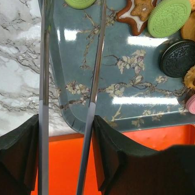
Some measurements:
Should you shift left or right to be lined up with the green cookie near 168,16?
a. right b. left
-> a
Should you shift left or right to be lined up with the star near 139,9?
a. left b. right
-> b
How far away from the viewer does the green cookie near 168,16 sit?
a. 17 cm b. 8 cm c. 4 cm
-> a
